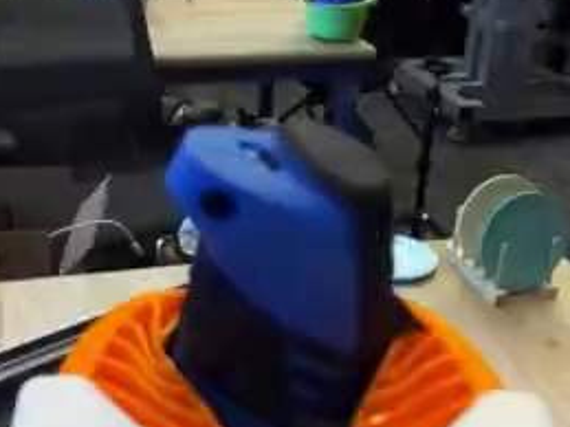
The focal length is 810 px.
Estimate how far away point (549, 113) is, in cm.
414.1
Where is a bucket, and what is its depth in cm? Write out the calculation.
Position in the image: (337, 20)
Opposite edges: (307, 15), (366, 15)
Size in the image = 366 - 307 = 59 px
Real size ≈ 18.3 cm
Distance = focal length · real size / size in the image = 810 · 18.3 / 59 = 251.2 cm
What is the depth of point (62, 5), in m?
2.130
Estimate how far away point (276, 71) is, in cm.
237.6
